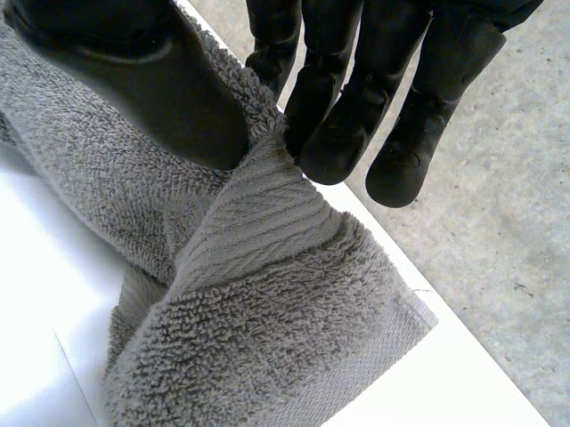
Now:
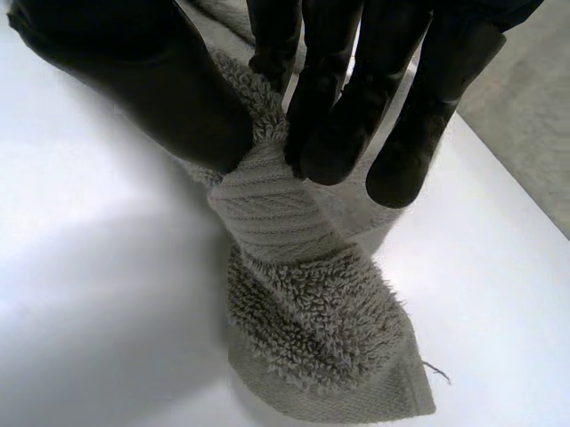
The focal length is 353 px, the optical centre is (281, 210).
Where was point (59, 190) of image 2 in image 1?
out of view
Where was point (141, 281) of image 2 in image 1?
out of view
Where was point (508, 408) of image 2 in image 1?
out of view
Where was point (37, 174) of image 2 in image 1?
out of view
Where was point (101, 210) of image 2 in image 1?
out of view
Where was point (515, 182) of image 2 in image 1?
[364, 210]
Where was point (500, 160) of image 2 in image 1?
[352, 190]
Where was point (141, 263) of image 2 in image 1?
out of view
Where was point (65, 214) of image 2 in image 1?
out of view
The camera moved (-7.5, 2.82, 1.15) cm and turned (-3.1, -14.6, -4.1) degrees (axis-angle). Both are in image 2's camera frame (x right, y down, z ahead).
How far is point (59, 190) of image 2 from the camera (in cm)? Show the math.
Match in image 1: out of view, so can't triangulate
Depth ≈ 18.3 cm
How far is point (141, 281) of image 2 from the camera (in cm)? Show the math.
Match in image 1: out of view, so can't triangulate
Depth ≈ 17.7 cm
